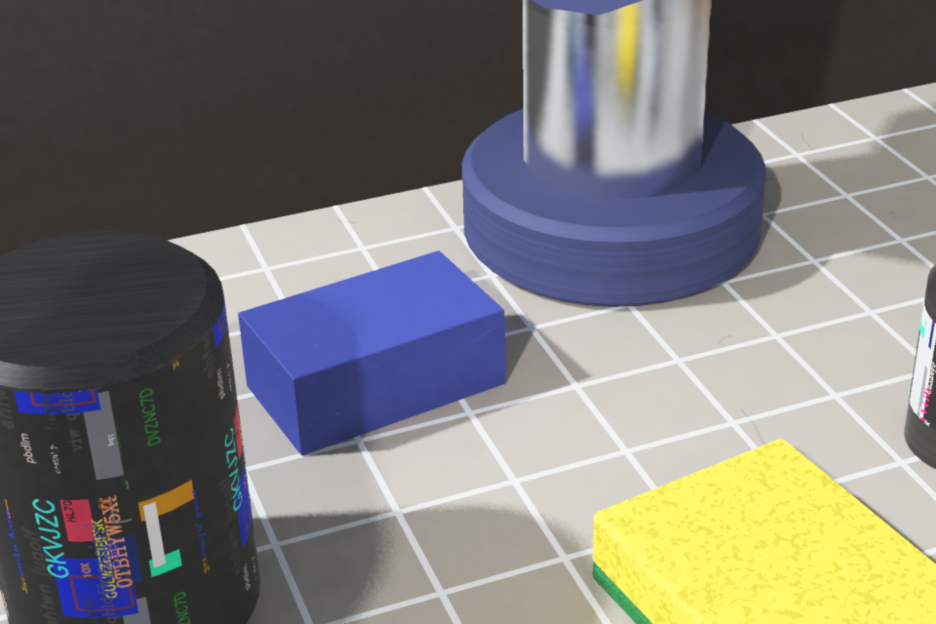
distance from camera to the surface at (57, 584) (cm)?
Answer:
approximately 42.9 cm
The block at (372, 350) vs the surface at (855, 565), which is nearer the lens?
Answer:
the surface at (855, 565)
Could you estimate how far the surface at (557, 428) is from the camera (cm)?
Answer:
approximately 54.9 cm
For the surface at (232, 515) and the surface at (911, 446), whose distance to the camera is larger?
Answer:
the surface at (911, 446)
is the surface at (561, 524) nearer to camera compared to the surface at (609, 215)
Answer:
yes
